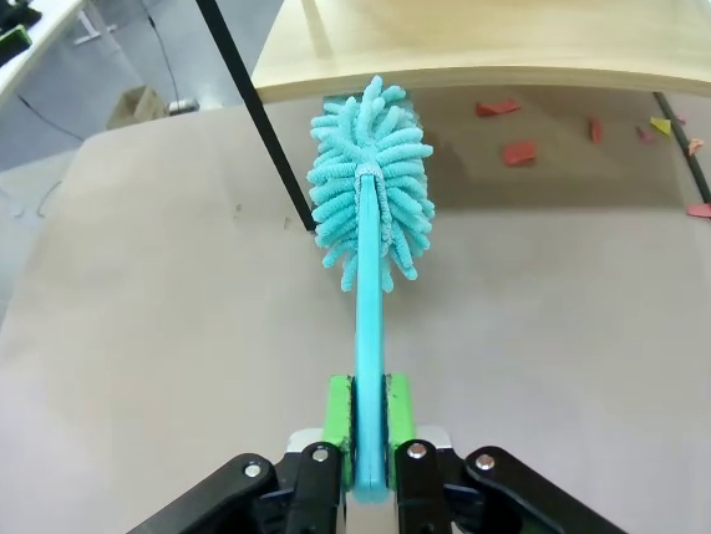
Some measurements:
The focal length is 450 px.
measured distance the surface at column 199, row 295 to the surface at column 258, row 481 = 33 cm
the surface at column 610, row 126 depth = 41 cm
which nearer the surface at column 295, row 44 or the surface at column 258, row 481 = the surface at column 258, row 481
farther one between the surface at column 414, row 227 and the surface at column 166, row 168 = the surface at column 166, row 168
